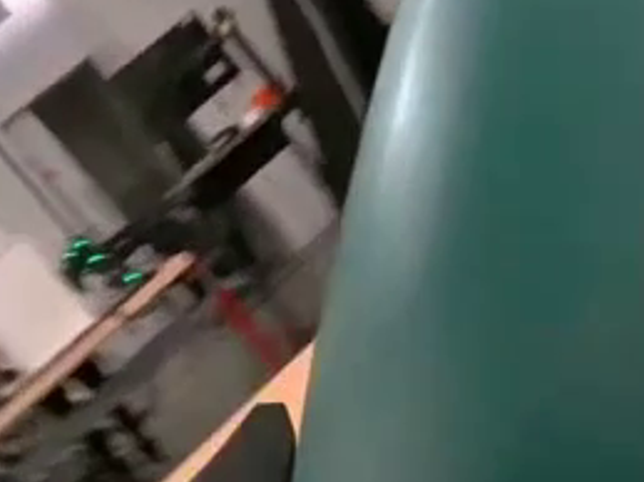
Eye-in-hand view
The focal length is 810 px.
i need the depth for the spot at [58, 274]
(Unit: meters) Leave out the unit.
Answer: 3.30
How far from the spot at [58, 274] is the spot at [115, 204] in meters? Leave out the unit.
Answer: 0.39
How far away does the spot at [26, 388] sit from the point where this was shot in meters? Leave out the unit.
Answer: 2.74
I need to know if the spot at [197, 85] is closer than 6 metres to the camera.
Answer: Yep
Estimate the camera's range to the spot at [142, 222]. (Unit: meters) Leave out the unit.
Answer: 3.40
What is the Euclidean distance between the spot at [192, 416] and the spot at [197, 85] in meters? Leave out the unit.
Answer: 1.41
Range to the spot at [115, 204] in meters? Leave out the unit.
Answer: 3.43
